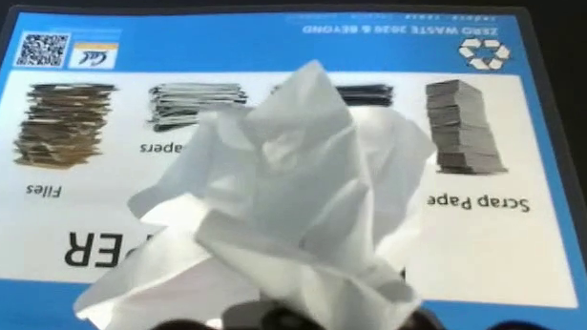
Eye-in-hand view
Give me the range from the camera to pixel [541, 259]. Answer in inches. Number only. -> 12.2
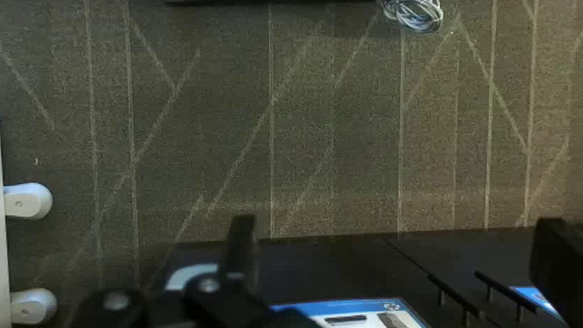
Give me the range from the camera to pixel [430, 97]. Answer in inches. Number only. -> 48.6
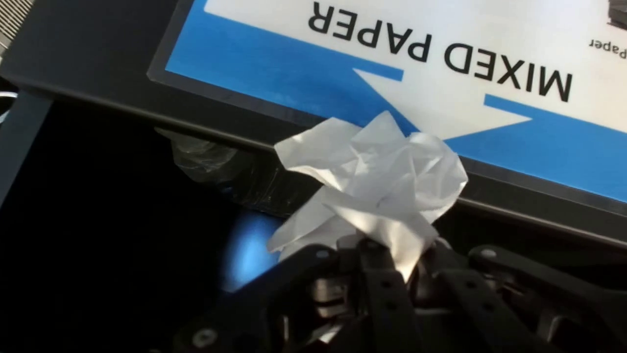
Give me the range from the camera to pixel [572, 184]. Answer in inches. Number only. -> 7.4
